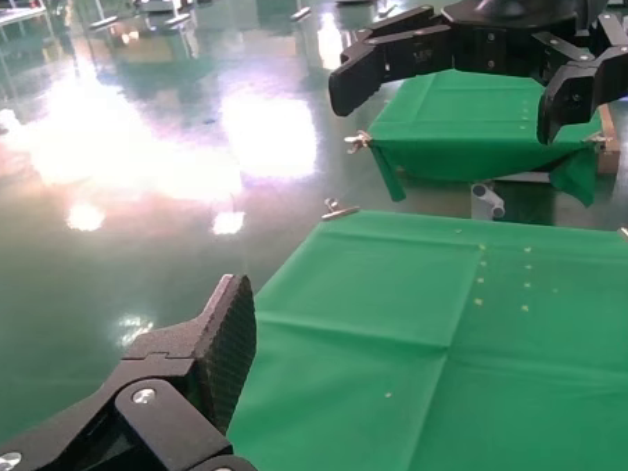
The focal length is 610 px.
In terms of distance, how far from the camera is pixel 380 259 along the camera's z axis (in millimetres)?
1057

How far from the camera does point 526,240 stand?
1.075m

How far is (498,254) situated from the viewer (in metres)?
1.045

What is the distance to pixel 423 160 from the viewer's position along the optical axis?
174.8 centimetres

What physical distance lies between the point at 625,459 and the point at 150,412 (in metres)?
0.696

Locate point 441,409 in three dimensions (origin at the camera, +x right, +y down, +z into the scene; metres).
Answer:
(0.161, 0.219, 0.737)

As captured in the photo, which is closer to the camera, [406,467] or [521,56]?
[521,56]

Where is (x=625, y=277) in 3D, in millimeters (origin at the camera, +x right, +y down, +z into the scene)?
(528, 71, 954)

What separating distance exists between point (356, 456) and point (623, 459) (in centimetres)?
30.9

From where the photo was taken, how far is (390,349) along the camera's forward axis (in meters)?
0.849

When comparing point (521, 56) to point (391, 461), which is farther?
point (391, 461)

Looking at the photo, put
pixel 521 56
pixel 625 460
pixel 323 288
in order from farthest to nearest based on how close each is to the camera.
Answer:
pixel 323 288 → pixel 625 460 → pixel 521 56

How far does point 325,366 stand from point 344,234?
14.34 inches

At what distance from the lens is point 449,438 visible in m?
0.698

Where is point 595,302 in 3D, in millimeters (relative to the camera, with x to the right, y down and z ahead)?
(446, 106, 900)

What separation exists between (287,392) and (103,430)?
0.700m

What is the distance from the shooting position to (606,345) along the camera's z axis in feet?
2.652

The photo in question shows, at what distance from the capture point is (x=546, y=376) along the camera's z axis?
769mm

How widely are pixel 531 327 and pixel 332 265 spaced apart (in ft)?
1.175

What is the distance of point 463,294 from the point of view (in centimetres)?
94.9

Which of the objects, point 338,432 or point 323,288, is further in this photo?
point 323,288

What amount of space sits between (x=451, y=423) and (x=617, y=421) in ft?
0.679

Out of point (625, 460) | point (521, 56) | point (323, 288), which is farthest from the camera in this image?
point (323, 288)
